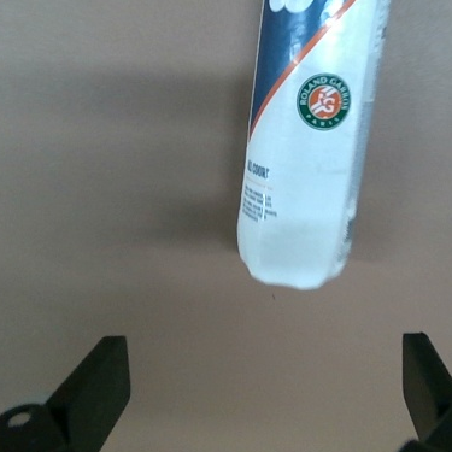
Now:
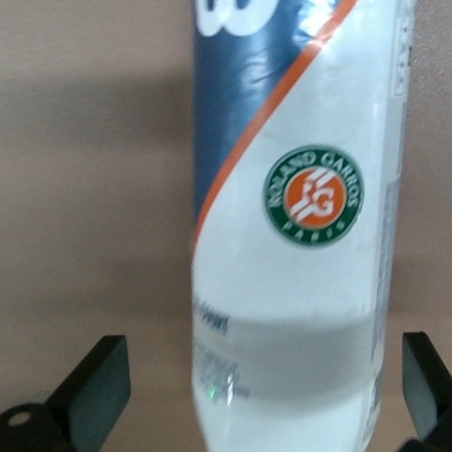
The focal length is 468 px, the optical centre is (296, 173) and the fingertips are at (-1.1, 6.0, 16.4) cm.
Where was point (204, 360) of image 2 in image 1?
[249, 200]
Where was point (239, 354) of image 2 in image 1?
[273, 190]
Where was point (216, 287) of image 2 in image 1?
[264, 150]
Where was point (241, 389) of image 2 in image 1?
[272, 212]
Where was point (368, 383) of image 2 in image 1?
[343, 220]
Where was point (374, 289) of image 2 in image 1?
[351, 162]
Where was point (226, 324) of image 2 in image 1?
[267, 173]
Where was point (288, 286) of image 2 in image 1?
[305, 150]
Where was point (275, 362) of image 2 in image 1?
[293, 195]
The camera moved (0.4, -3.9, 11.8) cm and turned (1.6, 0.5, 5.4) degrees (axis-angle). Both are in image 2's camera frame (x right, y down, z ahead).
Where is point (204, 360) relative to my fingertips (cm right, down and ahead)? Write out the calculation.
Same point in image 1: (249, 200)
Lens distortion: small
Without the rotation = (249, 200) rotated by (-1.6, -0.5, -5.4) degrees = (248, 218)
Parallax in y = 218 - 360 = -142 px
Pixels from centre = 218 - 173 = 45 px
Depth = (focal length × move down - pixels from centre × move ahead) / parallax = (468 × (-3.9) - 45 × 11.8) / (-142) = (-1825.2 - 531) / (-142) = -2356.2 / (-142) = 16.6 cm
Right of the camera = (x - centre x) × depth / focal length = (204 - 296) × 16.6 / 468 = -3.3 cm
Down from the camera = (y - centre y) × depth / focal length = (360 - 173) × 16.6 / 468 = 6.6 cm
From the fingertips = (right, down, depth) - fingertips = (-3.3, 6.6, 16.6) - (-1.1, 6.0, 16.4) = (-2.2, 0.6, 0.2) cm
Between the fingers? maybe
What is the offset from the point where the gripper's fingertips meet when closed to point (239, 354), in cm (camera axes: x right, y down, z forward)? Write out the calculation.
Same point in image 1: (273, 190)
Lens distortion: small
Without the rotation = (273, 190) rotated by (-1.6, -0.5, -5.4) degrees = (271, 205)
Parallax in y = 205 - 354 = -149 px
Pixels from centre = 205 - 173 = 32 px
Depth = (focal length × move down - pixels from centre × move ahead) / parallax = (468 × (-3.9) - 32 × 11.8) / (-149) = (-1825.2 - 377.6) / (-149) = -2202.8 / (-149) = 14.8 cm
Right of the camera = (x - centre x) × depth / focal length = (239 - 296) × 14.8 / 468 = -1.8 cm
Down from the camera = (y - centre y) × depth / focal length = (354 - 173) × 14.8 / 468 = 5.7 cm
From the fingertips = (right, down, depth) - fingertips = (-1.8, 5.7, 14.8) - (-1.1, 6.0, 16.4) = (-0.7, -0.3, -1.6) cm
Between the fingers? yes
